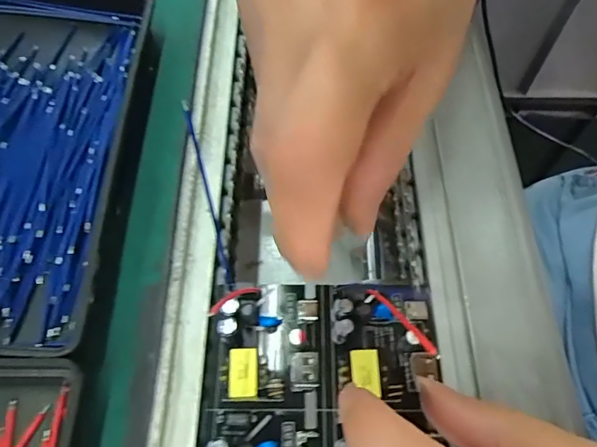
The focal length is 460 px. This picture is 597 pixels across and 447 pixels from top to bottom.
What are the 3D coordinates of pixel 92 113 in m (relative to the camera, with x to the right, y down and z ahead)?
(-0.098, -0.052, 0.219)

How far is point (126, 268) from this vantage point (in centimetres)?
19.1

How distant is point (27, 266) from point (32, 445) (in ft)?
0.216

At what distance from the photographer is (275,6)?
0.116m

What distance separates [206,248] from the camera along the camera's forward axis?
20.8 cm

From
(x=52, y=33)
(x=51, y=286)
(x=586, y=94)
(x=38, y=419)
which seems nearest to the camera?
(x=38, y=419)

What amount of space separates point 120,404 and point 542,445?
140mm

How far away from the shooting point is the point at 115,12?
0.251 meters

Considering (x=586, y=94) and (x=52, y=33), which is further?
(x=586, y=94)

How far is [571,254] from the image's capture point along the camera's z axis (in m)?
0.338

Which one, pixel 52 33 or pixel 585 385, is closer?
pixel 52 33

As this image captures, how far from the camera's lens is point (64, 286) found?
0.184m

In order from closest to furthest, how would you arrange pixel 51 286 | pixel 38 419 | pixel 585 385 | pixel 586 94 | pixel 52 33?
pixel 38 419 < pixel 51 286 < pixel 52 33 < pixel 585 385 < pixel 586 94

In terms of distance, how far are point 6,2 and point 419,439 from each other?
278mm

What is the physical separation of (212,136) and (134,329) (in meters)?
0.102

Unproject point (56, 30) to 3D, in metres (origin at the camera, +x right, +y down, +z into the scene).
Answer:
(-0.127, -0.102, 0.243)

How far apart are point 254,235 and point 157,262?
131 millimetres

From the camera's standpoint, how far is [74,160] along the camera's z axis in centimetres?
20.5

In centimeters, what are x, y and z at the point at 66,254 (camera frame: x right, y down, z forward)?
(-9.4, 1.3, 18.7)

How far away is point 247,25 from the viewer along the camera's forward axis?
125 mm

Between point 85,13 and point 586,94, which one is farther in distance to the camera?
point 586,94

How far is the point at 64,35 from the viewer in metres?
0.243
